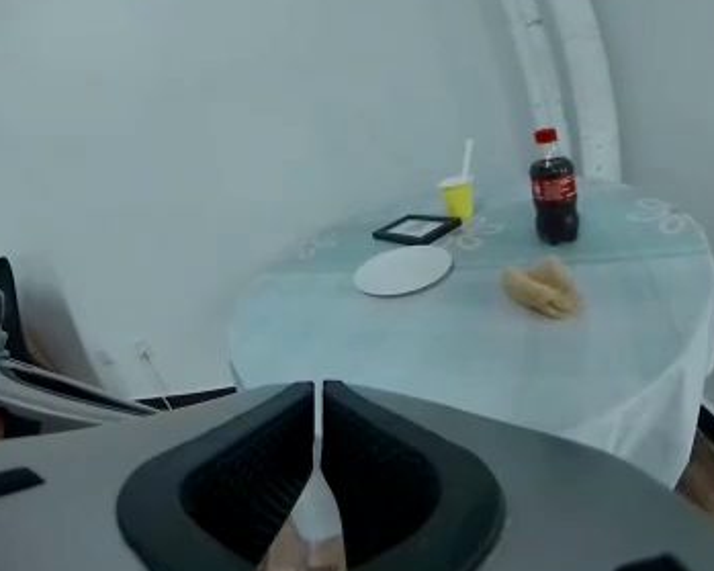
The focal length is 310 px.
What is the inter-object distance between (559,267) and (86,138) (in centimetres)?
146.0

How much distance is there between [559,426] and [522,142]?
3.602ft

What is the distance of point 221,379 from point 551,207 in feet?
4.636

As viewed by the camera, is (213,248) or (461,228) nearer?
(461,228)

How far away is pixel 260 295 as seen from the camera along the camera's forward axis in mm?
569

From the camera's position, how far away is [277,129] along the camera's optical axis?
36.19 inches

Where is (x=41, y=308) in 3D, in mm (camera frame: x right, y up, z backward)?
(-1601, -188, -1138)

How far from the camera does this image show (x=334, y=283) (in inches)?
20.90

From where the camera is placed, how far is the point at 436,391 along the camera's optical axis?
0.272m

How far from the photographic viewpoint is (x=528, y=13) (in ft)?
1.715

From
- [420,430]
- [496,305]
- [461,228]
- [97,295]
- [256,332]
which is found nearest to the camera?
[420,430]

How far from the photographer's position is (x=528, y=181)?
0.697 meters

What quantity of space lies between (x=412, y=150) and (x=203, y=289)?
95.2 cm

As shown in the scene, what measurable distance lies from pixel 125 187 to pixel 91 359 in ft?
3.239

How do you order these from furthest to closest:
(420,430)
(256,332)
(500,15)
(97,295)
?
(97,295), (500,15), (256,332), (420,430)

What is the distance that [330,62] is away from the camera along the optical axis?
84.1 centimetres

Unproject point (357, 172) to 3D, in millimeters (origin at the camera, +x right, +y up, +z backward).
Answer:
(5, 380, -1003)

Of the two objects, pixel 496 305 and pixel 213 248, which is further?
pixel 213 248

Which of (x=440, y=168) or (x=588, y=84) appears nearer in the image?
(x=588, y=84)

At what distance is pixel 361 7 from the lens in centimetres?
76.7

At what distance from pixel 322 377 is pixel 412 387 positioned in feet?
0.322

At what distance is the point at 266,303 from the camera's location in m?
0.532

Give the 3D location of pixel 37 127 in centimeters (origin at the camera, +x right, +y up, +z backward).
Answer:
(-131.5, 60.6, -77.2)
